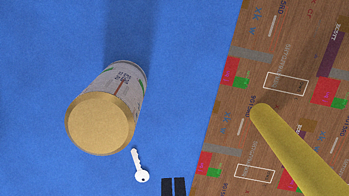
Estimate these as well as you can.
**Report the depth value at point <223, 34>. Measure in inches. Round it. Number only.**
13

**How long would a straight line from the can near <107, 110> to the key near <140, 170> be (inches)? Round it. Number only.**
7

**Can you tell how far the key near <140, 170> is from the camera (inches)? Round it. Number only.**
15

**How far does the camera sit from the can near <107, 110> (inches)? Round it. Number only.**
8

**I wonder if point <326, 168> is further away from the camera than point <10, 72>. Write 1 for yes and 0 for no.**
1

